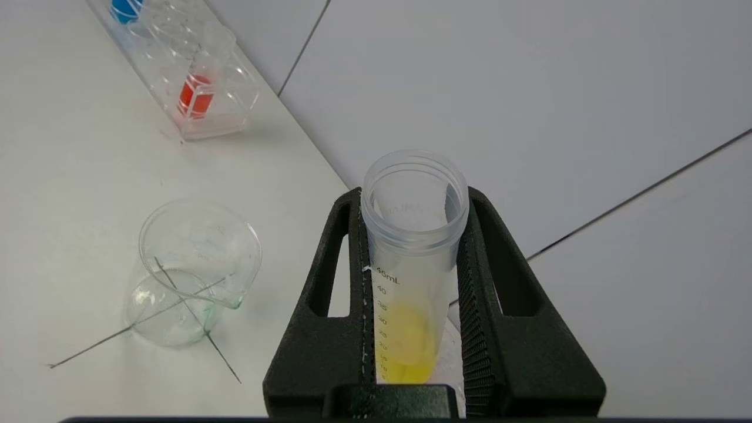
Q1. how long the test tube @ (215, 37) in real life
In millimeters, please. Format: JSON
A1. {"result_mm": 100}

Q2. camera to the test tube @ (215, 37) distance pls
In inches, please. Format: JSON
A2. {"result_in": 14.6}

